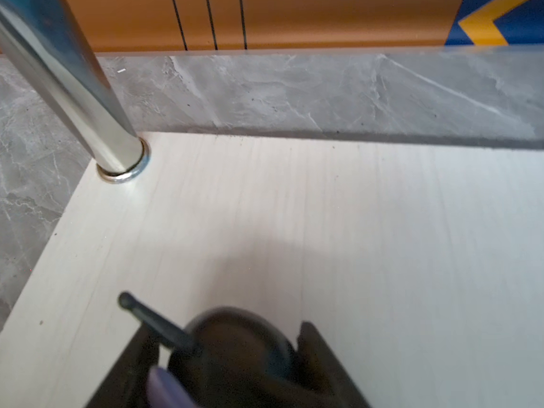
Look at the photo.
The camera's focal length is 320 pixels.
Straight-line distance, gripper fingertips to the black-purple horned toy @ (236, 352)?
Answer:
0.9 inches
